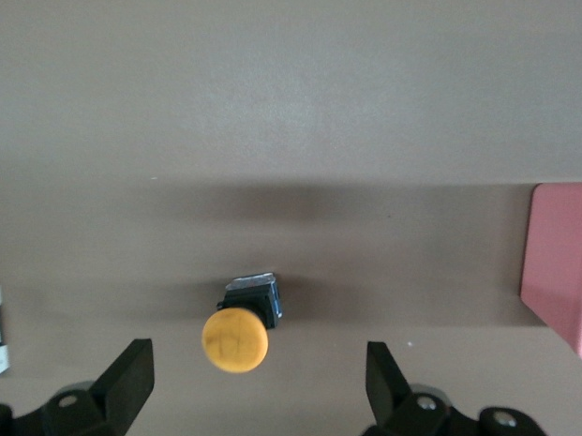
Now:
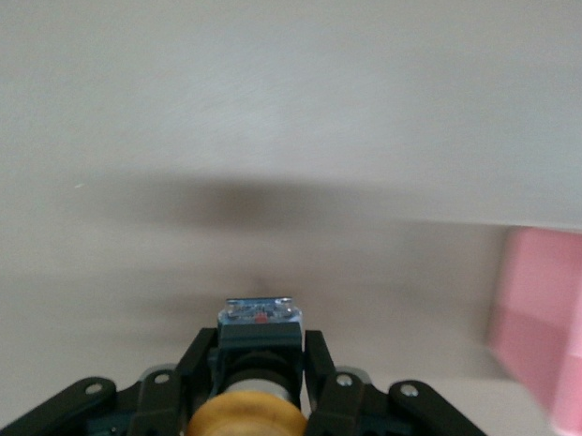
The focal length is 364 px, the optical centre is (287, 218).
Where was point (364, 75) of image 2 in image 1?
[384, 64]
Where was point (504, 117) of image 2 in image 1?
[516, 86]
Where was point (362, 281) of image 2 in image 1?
[397, 242]
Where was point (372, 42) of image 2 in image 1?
[389, 35]
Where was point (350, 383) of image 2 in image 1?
on the gripper
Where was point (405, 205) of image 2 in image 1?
[430, 173]
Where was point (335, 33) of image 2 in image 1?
[356, 31]
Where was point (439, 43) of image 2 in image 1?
[449, 28]
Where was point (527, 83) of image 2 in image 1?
[535, 53]
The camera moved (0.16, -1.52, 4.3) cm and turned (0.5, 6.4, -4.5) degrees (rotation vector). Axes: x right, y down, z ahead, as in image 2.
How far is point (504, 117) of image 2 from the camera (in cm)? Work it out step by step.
Match in image 1: (516, 86)
Lens distortion: small
Without the rotation = (516, 86) rotated by (-0.5, -6.4, 4.5) degrees = (471, 113)
Disparity in x = 471 - 504 = -33 px
Pixels from centre = 471 - 287 = 184 px
Depth = (focal length * move right - pixels from centre * move ahead) / disparity = (364 * 0.16 - 184 * 4.3) / (-33) = (58.24 - 791.2) / (-33) = -732.96 / (-33) = 22.2 cm
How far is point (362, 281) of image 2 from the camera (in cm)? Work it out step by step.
Match in image 1: (397, 242)
Lens distortion: small
Without the rotation = (397, 242) rotated by (-0.5, -6.4, 4.5) degrees = (352, 251)
Disparity in y = 251 - 281 = -30 px
Pixels from centre = 251 - 218 = 33 px
Depth = (focal length * move down - pixels from centre * move ahead) / disparity = (364 * (-1.52) - 33 * 4.3) / (-30) = (-553.28 - 141.9) / (-30) = -695.18 / (-30) = 23.2 cm
